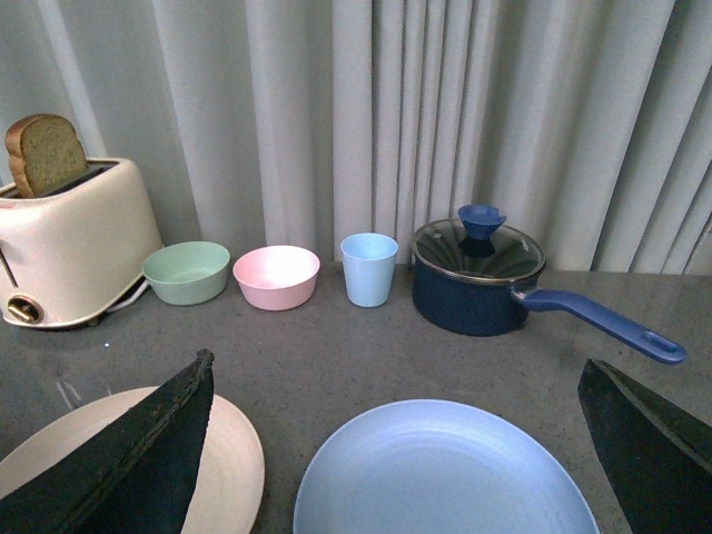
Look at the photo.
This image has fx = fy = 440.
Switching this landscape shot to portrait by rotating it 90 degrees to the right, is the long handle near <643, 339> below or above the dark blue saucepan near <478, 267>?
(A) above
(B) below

(B) below

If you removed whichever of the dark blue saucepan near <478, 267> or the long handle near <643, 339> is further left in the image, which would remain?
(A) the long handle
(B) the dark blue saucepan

(A) the long handle

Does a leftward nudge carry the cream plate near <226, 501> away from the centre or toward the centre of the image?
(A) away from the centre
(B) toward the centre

(A) away from the centre

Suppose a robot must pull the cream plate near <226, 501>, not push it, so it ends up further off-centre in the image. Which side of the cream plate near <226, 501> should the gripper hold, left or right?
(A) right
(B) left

(B) left

